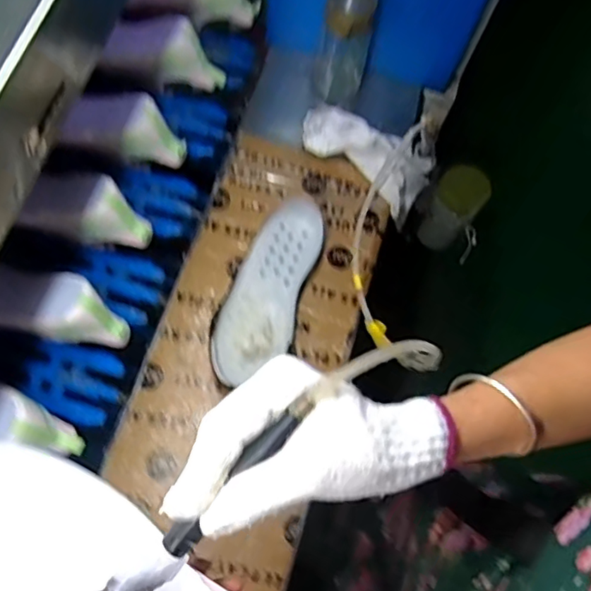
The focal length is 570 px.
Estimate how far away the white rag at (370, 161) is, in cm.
77.5
